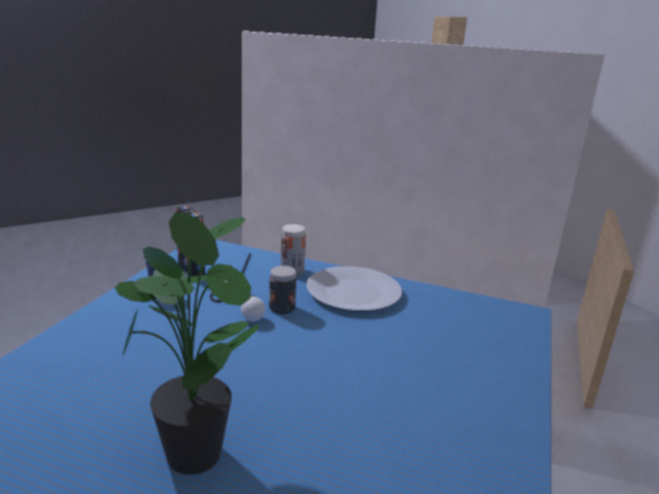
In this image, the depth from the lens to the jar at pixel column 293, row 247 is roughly 1.51 meters.
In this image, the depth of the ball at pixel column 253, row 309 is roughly 1.28 meters.
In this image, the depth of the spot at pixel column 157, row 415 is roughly 0.83 meters.
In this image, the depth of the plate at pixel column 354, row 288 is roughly 1.49 meters.
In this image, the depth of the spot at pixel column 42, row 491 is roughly 0.83 meters.
